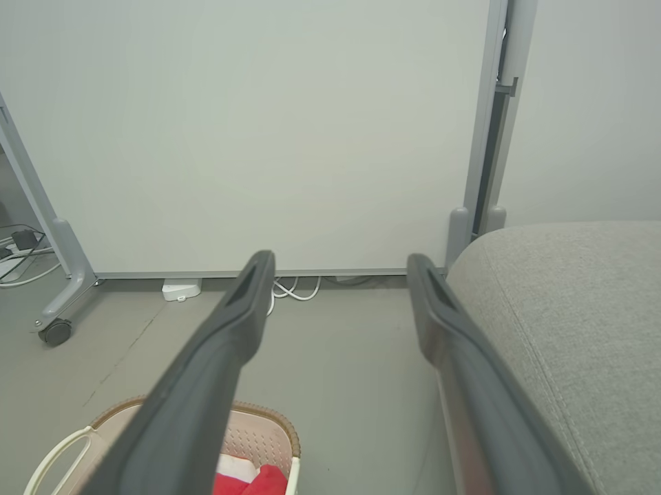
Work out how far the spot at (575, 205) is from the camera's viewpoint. 27.9 inches
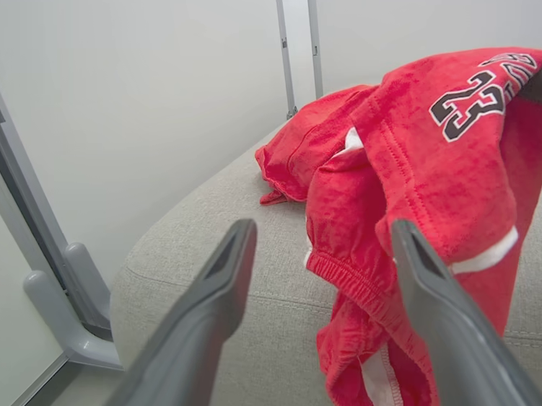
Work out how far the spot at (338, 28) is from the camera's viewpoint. 48.5 inches
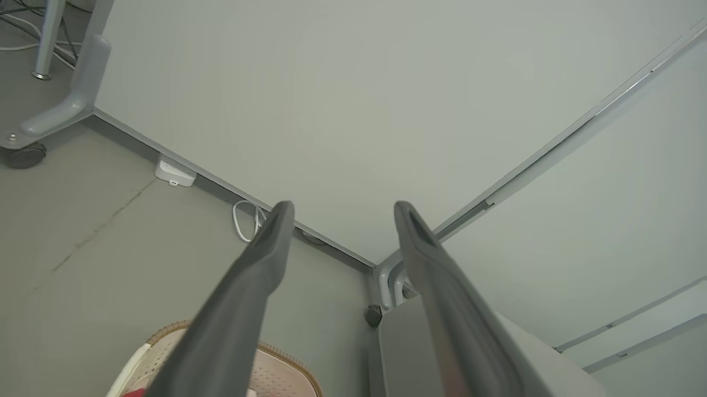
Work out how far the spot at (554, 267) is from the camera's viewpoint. 40.1 inches
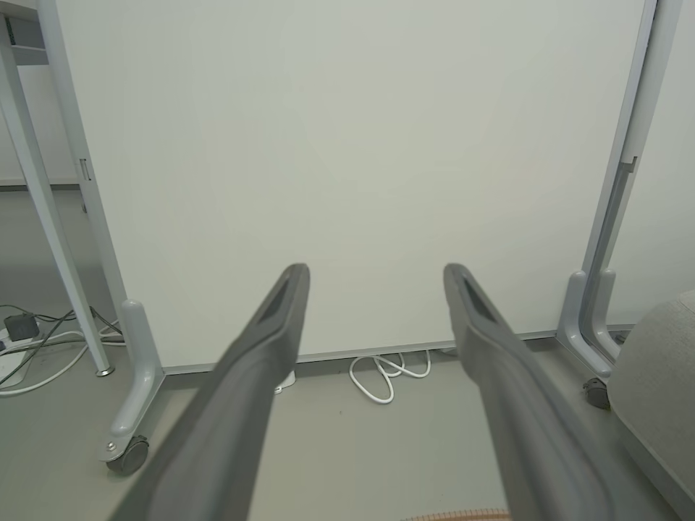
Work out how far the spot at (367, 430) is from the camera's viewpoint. 28.0 inches
